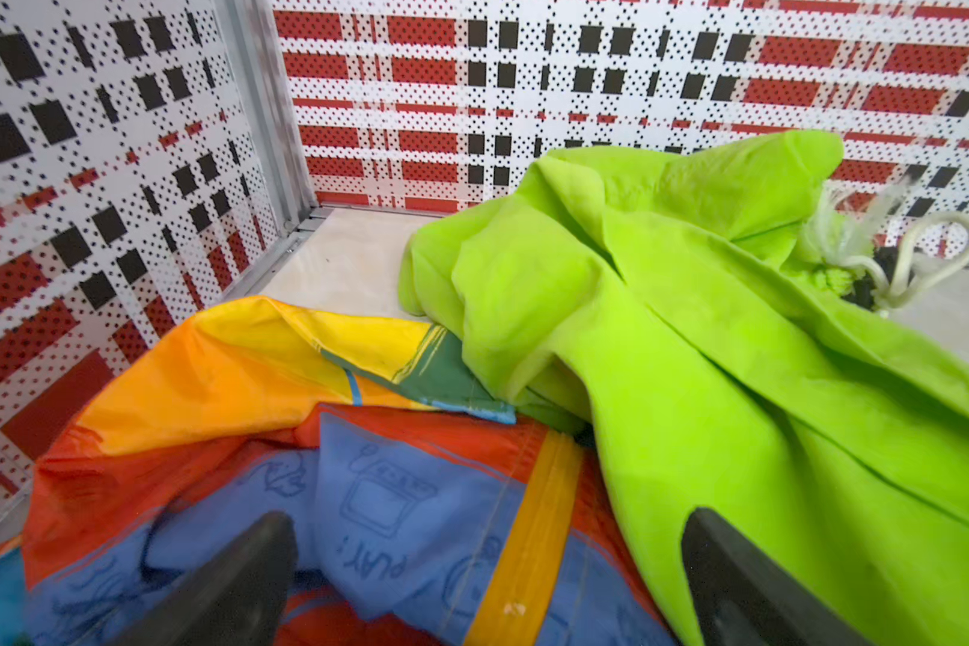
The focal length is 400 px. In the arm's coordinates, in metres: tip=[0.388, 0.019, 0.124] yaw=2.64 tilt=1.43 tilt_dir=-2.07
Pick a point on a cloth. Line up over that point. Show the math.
Cloth: at (461, 542)
Going straight down, the gripper lands at: (481, 607)
Error right in the image ≈ -0.006 m
Error up in the image ≈ 0.015 m
Image right, in the arm's axes = (cos(yaw), sin(yaw)) = (cos(2.64), sin(2.64)) = (-0.877, 0.481)
Image up, in the arm's axes = (-sin(yaw), cos(yaw)) = (-0.481, -0.877)
Move = error right · image right + error up · image up = -0.006 · (-0.877, 0.481) + 0.015 · (-0.481, -0.877) = (-0.002, -0.016) m
Target = tip + move = (0.388, 0.019) + (-0.002, -0.016) = (0.386, 0.003) m
Distance to move = √((-0.002)² + (-0.016)²) = 0.016 m
Lined up before moving (within 0.02 m)? 0.016 < 0.02, so yes
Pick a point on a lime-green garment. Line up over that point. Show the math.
Lime-green garment: at (630, 292)
Going straight down, the gripper lands at: (481, 607)
Error right in the image ≈ 0.058 m
Error up in the image ≈ 0.083 m
Image right, in the arm's axes = (cos(yaw), sin(yaw)) = (cos(2.64), sin(2.64)) = (-0.877, 0.481)
Image up, in the arm's axes = (-sin(yaw), cos(yaw)) = (-0.481, -0.877)
Move = error right · image right + error up · image up = 0.058 · (-0.877, 0.481) + 0.083 · (-0.481, -0.877) = (-0.091, -0.045) m
Target = tip + move = (0.388, 0.019) + (-0.091, -0.045) = (0.297, -0.026) m
Distance to move = √((-0.091)² + (-0.045)²) = 0.102 m
Lined up before moving (within 0.02 m)? 0.102 ≥ 0.02, so no
